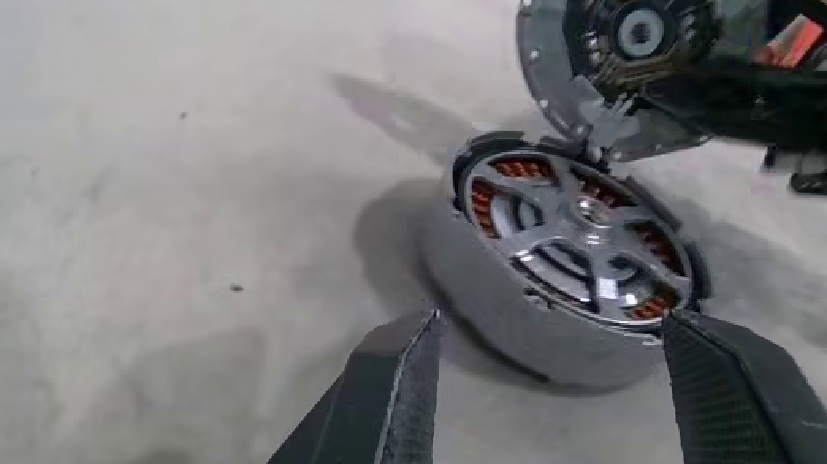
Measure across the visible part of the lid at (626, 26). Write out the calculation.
Real span ≈ 8.9 cm
Endpoints: (517, 26), (764, 26)
Span in pixels = 764 - 517 = 247 px
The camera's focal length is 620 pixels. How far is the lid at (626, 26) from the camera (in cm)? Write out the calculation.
Distance from the camera = focal length · real span / span in pixels = 620 · 8.9 / 247 = 22.3 cm
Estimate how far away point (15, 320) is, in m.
0.129
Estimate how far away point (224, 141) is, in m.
0.197
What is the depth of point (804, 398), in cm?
7.1
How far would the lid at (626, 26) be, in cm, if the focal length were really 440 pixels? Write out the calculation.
Distance from the camera = focal length · real span / span in pixels = 440 · 8.9 / 247 = 15.9 cm
